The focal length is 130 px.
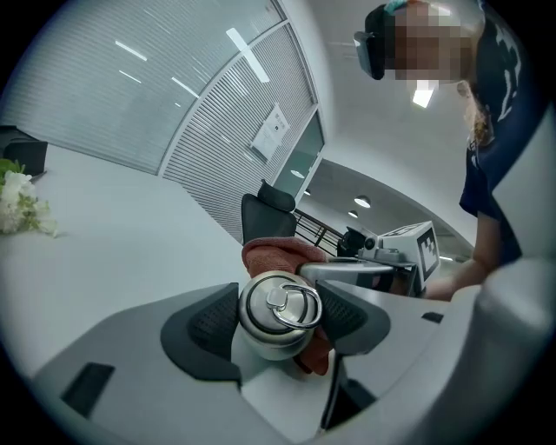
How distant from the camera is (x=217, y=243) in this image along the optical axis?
1.160ft

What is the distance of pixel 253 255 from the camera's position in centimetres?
15.1

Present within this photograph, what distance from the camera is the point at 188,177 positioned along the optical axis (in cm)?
77.1

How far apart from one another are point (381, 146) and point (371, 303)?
10.194ft

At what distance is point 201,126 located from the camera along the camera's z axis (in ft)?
2.143

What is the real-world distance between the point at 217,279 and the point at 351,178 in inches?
186.43

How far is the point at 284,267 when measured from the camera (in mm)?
131

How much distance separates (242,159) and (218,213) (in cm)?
52.4

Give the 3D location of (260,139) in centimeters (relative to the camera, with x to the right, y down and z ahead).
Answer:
(-14.0, -71.0, 104.5)

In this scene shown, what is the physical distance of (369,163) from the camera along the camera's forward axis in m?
2.025

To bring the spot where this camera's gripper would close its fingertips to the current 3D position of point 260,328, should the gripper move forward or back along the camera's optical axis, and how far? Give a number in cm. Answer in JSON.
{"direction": "back", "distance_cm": 4.4}

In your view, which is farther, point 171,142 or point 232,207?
point 232,207

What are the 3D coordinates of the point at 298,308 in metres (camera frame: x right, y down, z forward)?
(0.014, 0.056, 0.074)

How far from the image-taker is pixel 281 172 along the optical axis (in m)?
1.603

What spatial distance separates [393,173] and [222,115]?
2722 mm

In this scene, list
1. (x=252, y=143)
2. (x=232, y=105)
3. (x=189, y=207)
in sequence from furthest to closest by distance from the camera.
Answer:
(x=252, y=143)
(x=232, y=105)
(x=189, y=207)

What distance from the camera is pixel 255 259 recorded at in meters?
0.144

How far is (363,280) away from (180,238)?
362 mm

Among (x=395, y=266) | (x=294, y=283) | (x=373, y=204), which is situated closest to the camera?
(x=294, y=283)

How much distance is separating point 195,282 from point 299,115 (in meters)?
1.753

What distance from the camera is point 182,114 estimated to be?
0.525m

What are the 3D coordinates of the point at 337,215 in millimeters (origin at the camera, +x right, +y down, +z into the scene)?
(2315, -164, 4700)

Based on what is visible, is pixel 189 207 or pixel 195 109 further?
pixel 195 109

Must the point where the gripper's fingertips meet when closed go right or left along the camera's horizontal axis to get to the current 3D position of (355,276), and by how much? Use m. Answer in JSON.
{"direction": "right", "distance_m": 0.070}

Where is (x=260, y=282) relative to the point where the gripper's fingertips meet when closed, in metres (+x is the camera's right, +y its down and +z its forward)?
(-0.020, -0.009, -0.020)

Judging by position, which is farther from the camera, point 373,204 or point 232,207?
point 373,204

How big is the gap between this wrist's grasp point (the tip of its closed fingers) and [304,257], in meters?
0.038
